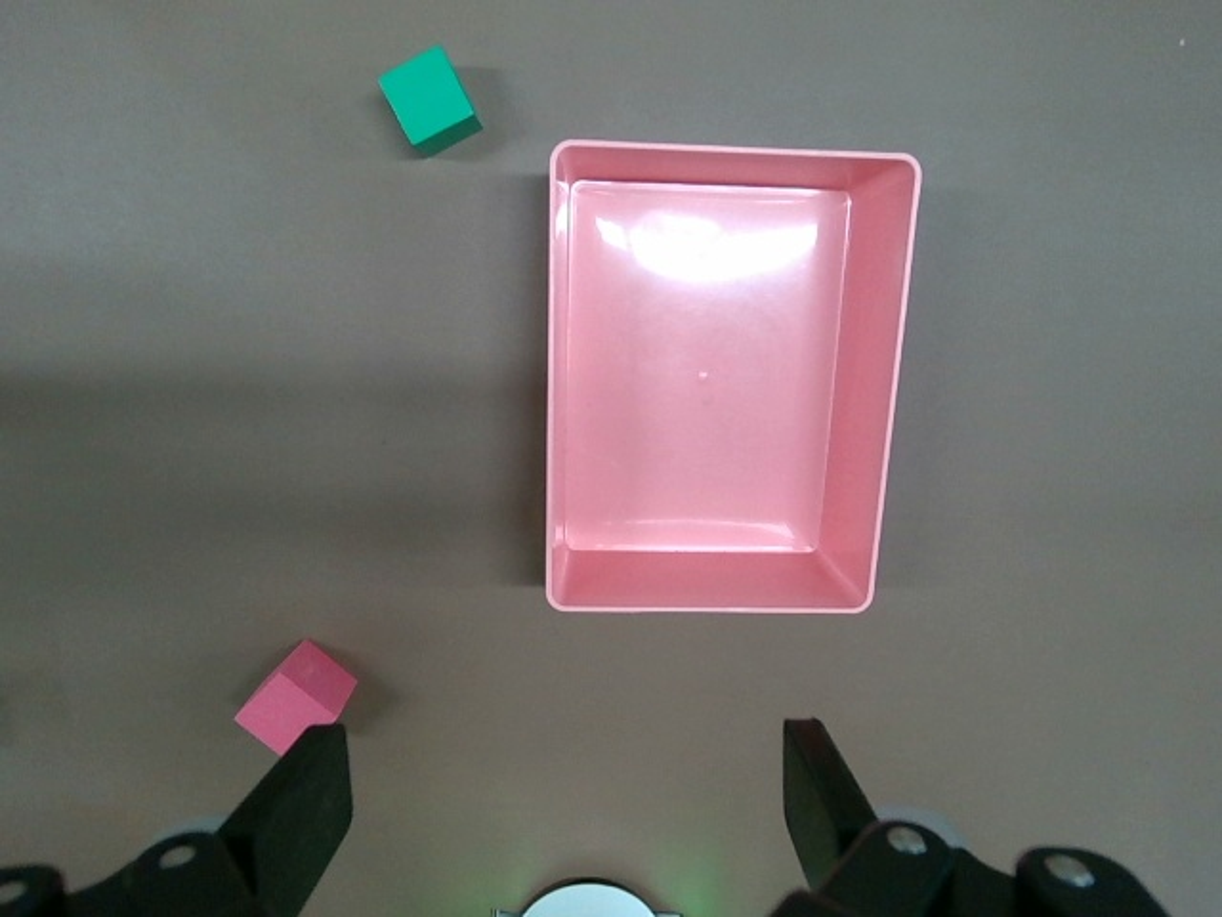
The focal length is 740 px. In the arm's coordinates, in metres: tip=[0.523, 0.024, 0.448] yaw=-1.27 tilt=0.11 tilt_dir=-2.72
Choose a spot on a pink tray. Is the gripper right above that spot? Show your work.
Pink tray: at (883, 383)
Where the gripper would land: (588, 411)
Error right in the picture ≈ 0.210 m
Error up in the picture ≈ 0.029 m
Picture right, in the arm's axes = (cos(yaw), sin(yaw)) = (cos(-1.27), sin(-1.27)) = (0.296, -0.955)
Picture up, in the arm's axes = (-sin(yaw), cos(yaw)) = (0.955, 0.296)
Move = error right · picture right + error up · picture up = 0.210 · (0.296, -0.955) + 0.029 · (0.955, 0.296) = (0.090, -0.192) m
Goal = tip + move = (0.523, 0.024) + (0.090, -0.192) = (0.613, -0.168) m
Distance to move = √(0.090² + (-0.192)²) = 0.212 m
Lined up (within 0.02 m)? 0.212 ≥ 0.02, so no
